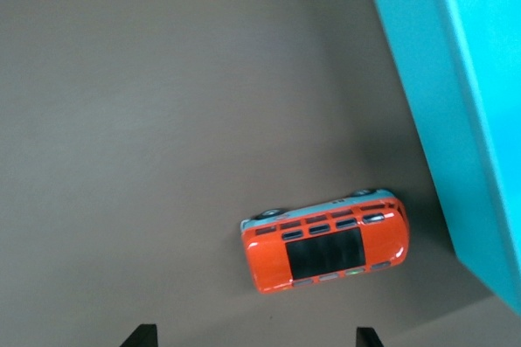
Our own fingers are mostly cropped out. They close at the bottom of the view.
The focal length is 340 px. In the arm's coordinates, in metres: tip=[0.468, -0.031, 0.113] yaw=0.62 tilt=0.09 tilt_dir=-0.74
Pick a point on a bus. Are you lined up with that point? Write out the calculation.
Bus: at (325, 245)
Where the gripper would land: (263, 278)
Error right in the picture ≈ 0.042 m
Error up in the picture ≈ 0.024 m
Picture right, in the arm's axes = (cos(yaw), sin(yaw)) = (cos(0.62), sin(0.62)) = (0.814, 0.581)
Picture up, in the arm's axes = (-sin(yaw), cos(yaw)) = (-0.581, 0.814)
Move = error right × picture right + error up × picture up = 0.042 × (0.814, 0.581) + 0.024 × (-0.581, 0.814) = (0.020, 0.044) m
Goal = tip + move = (0.468, -0.031) + (0.020, 0.044) = (0.488, 0.013) m
Distance to move = √(0.020² + 0.044²) = 0.048 m
Lined up (within 0.02 m)? 0.048 ≥ 0.02, so no
